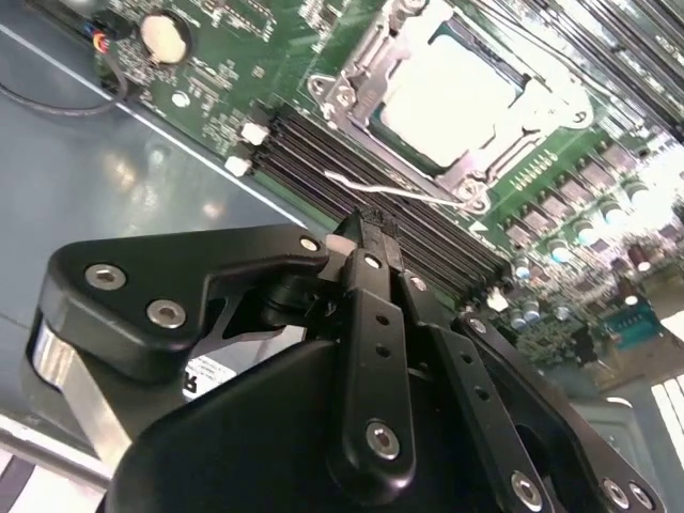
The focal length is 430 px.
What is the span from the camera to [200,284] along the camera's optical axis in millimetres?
79

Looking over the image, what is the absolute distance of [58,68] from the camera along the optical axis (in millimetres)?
197

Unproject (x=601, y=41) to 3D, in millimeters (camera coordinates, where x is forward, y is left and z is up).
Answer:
(152, -95, 77)

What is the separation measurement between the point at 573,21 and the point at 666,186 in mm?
84

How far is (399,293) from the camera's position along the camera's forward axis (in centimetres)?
12.0

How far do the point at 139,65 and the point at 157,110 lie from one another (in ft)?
0.071

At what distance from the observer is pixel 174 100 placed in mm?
205

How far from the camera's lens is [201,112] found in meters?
0.207

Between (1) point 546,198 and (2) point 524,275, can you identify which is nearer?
(1) point 546,198

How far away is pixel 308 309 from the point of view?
0.366 feet

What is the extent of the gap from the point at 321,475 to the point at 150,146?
18.6 cm

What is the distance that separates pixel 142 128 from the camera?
0.205 m

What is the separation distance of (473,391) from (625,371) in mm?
186

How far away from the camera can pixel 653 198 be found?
18.1 centimetres

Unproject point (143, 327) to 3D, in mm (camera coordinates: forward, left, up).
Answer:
(65, 30, -11)

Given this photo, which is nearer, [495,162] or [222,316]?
[222,316]

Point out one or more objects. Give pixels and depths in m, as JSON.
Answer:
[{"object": "cpu cover", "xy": [347, 90], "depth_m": 0.179}]

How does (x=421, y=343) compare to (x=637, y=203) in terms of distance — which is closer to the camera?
(x=421, y=343)
